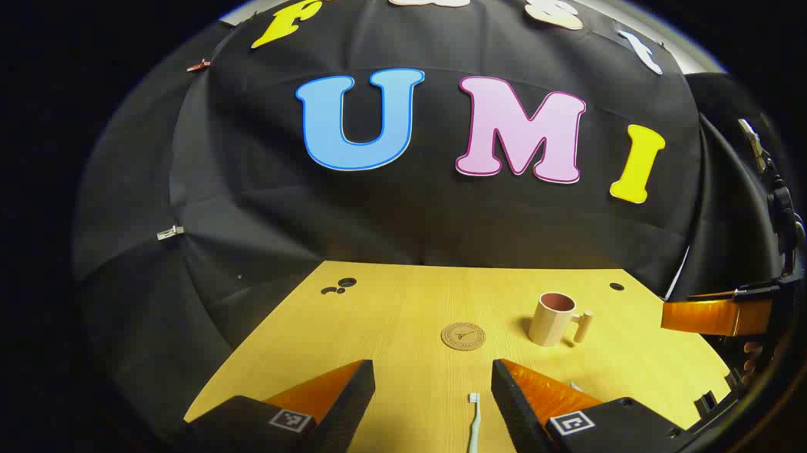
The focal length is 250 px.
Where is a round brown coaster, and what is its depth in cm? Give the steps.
Location: (462, 336)
Edges: (440, 336), (485, 336)
Apparent size = 485 - 440 = 45 px
Actual size ≈ 9.0 cm
Distance = focal length · actual size / apparent size = 250 · 9.0 / 45 = 50.0 cm
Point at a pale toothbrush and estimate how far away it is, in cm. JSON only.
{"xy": [474, 437], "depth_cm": 24.5}
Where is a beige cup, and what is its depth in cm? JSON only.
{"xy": [554, 319], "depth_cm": 40.5}
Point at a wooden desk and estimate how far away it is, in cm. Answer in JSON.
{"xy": [406, 319], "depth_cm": 51.5}
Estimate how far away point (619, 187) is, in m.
0.592
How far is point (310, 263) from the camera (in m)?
0.734
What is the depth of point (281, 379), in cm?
30.4
